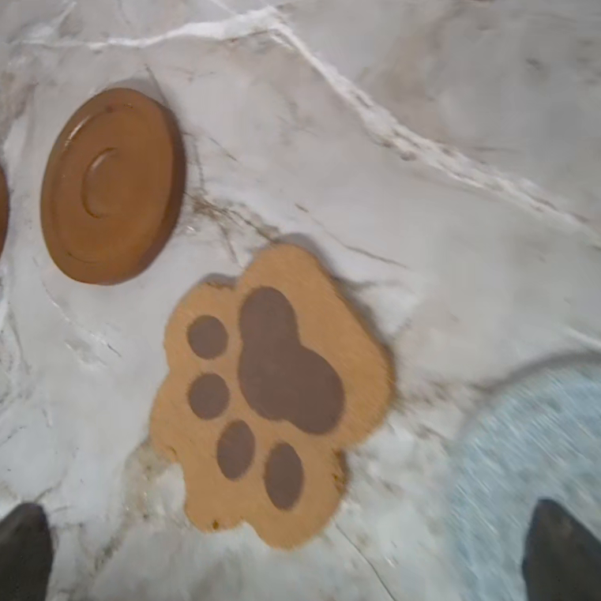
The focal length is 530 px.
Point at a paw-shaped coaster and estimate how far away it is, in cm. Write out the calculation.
Position in the image: (275, 394)
Edges: (186, 296), (337, 505)
Span in pixels = √((337 − 186)² + (505 − 296)²) = 258 px
Physical span ≈ 11.4 cm
Distance from the camera = focal length × physical span / span in pixels = 530 × 11.4 / 258 = 23.4 cm
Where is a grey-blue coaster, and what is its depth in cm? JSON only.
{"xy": [595, 437], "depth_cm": 17.7}
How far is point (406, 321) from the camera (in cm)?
21.9
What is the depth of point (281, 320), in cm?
24.0
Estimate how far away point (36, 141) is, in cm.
36.5
